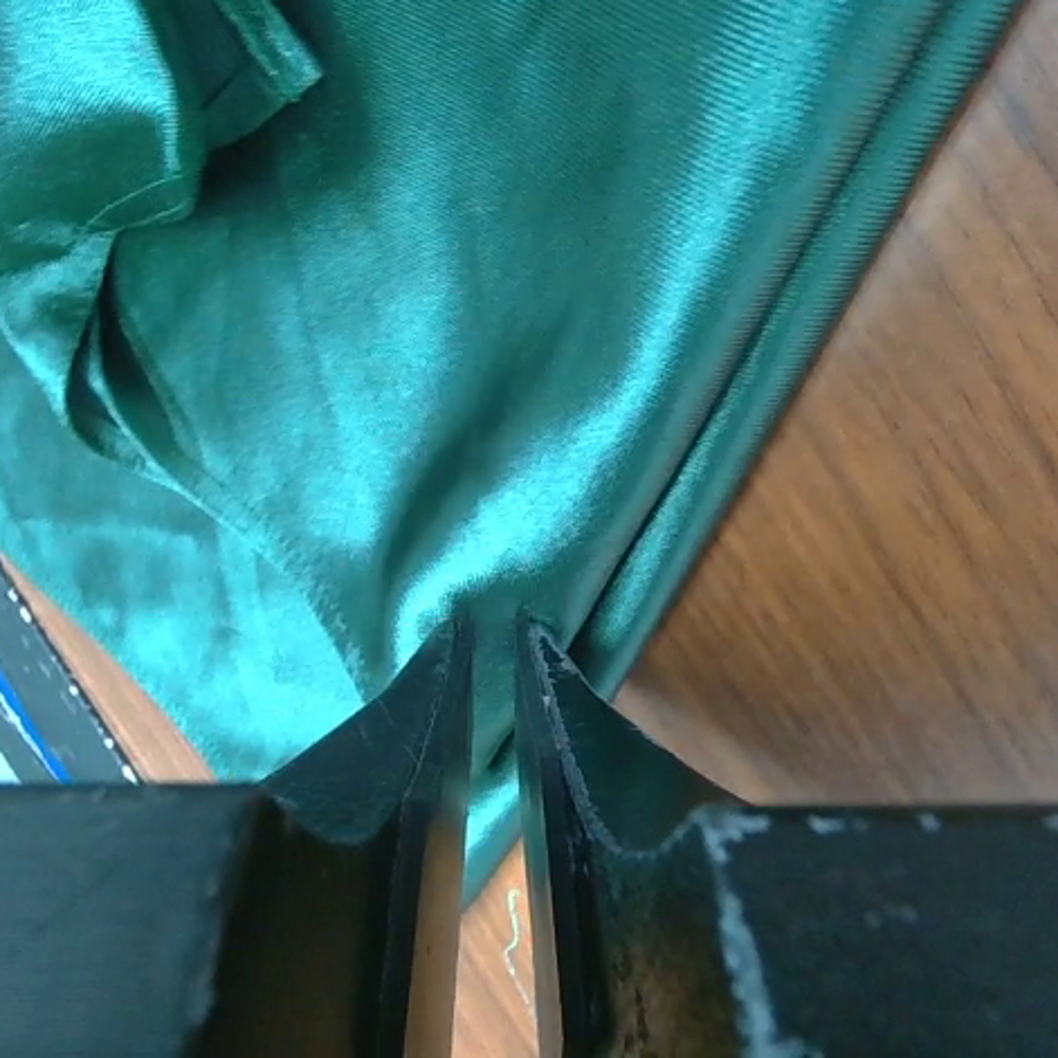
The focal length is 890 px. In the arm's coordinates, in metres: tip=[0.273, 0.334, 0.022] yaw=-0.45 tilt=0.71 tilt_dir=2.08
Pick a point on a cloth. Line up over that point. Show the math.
Cloth: pixel (342, 311)
Spot straight below the gripper: (490, 639)
Gap right in the picture ≈ -0.037 m
Gap up in the picture ≈ 0.049 m
Picture right, in the arm's axes = (cos(yaw), sin(yaw)) = (cos(-0.45), sin(-0.45)) = (0.900, -0.435)
Picture up, in the arm's axes = (-sin(yaw), cos(yaw)) = (0.435, 0.900)
Move = gap right × picture right + gap up × picture up = -0.037 × (0.900, -0.435) + 0.049 × (0.435, 0.900) = (-0.012, 0.060) m
Goal = tip + move = (0.273, 0.334) + (-0.012, 0.060) = (0.261, 0.394) m
Length of the move = √((-0.012)² + 0.060²) = 0.061 m
Lined up to begin with (within 0.02 m)? 0.061 ≥ 0.02, so no
